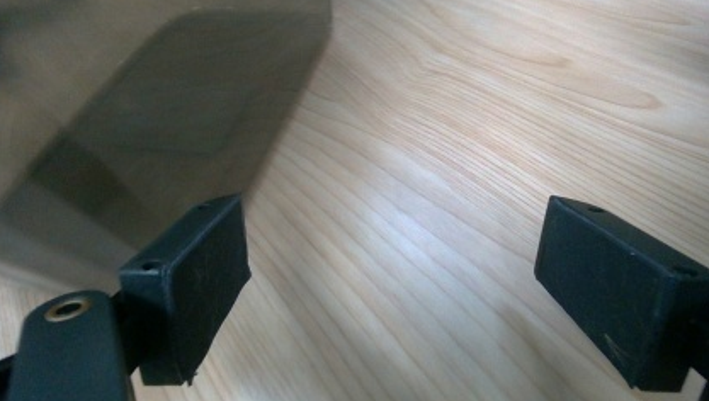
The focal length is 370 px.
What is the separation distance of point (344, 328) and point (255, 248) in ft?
0.154

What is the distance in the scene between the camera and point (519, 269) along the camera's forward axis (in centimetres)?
12.4

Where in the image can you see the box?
(155, 123)

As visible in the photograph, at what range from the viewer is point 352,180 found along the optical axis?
0.154 m

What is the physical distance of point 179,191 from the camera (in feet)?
0.541

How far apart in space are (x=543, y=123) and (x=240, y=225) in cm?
13.4

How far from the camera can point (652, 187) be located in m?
0.134

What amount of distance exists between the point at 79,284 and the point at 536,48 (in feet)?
0.753

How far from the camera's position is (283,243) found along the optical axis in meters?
0.142

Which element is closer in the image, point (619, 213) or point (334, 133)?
point (619, 213)

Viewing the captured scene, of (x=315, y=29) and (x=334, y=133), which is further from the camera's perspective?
(x=315, y=29)

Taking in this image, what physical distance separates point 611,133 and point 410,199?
0.088 metres

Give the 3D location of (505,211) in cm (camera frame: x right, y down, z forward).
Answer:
(5.6, 0.4, 13.7)

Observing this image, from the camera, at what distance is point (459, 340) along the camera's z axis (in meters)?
0.114

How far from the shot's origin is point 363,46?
8.13 inches

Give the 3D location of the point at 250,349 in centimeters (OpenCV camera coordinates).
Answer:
(-3.4, 4.9, 12.1)

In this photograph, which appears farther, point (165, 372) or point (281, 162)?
point (281, 162)

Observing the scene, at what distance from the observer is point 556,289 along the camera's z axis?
89 millimetres
